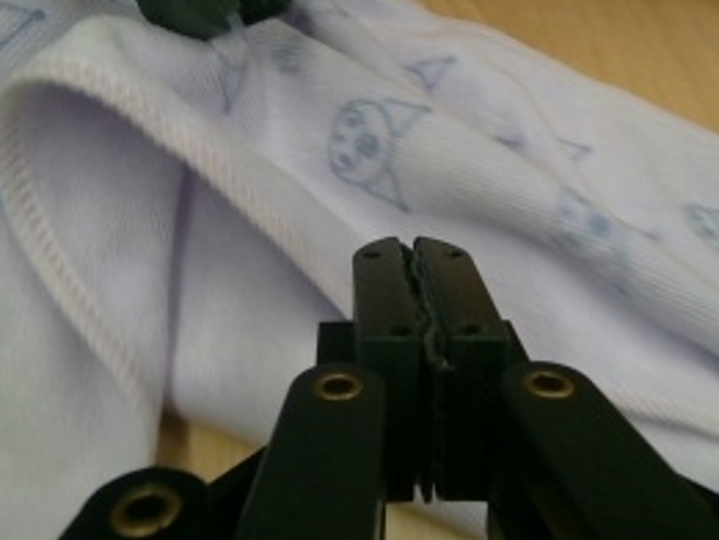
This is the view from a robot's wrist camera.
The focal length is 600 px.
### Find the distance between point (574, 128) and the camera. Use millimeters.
215 mm

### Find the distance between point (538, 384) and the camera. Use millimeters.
72 mm

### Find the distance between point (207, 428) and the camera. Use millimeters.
134 mm

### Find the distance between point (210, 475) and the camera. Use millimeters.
127 mm

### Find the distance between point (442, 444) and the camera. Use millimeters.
77 mm

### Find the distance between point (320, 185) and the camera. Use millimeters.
164 mm

